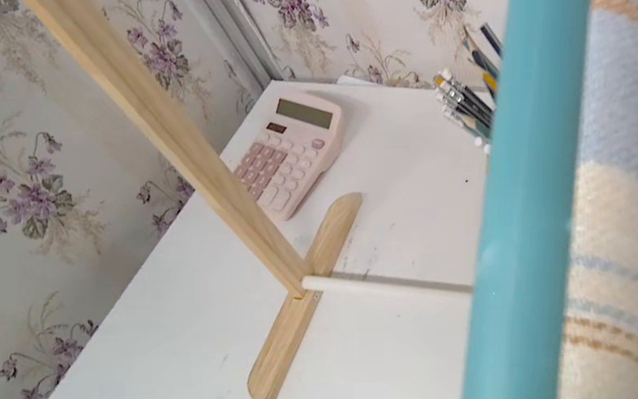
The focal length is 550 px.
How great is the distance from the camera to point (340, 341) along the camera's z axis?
20.42 inches

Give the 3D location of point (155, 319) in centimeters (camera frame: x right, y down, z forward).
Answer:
(-16.6, 12.5, 65.5)

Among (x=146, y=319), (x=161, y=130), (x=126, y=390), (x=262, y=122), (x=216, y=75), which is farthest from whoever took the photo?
(x=216, y=75)

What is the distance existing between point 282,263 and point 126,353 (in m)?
0.22

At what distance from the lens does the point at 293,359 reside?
533 mm

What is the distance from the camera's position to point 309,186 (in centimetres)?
65.9

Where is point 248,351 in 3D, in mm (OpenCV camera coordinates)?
(-62, 141, 565)

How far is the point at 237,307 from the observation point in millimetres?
609

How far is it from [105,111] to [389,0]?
0.36 meters

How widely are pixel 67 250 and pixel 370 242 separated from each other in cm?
36.0

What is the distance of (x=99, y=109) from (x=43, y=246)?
0.512 feet

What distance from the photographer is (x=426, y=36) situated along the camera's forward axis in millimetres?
675

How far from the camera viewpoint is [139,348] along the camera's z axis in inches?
25.21

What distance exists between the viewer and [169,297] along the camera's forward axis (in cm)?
66.7

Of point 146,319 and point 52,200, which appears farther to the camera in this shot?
point 52,200

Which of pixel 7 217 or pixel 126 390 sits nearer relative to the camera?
pixel 126 390

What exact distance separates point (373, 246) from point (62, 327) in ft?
1.26

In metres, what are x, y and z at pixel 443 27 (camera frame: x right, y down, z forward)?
(0.153, -0.191, 0.654)

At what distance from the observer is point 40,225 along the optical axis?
0.70m

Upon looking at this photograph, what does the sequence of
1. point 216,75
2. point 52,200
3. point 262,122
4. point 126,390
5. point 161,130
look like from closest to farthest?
point 161,130, point 126,390, point 52,200, point 262,122, point 216,75

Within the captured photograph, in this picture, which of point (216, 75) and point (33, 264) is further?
point (216, 75)

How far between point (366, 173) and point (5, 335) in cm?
41.5

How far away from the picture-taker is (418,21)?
2.190 ft
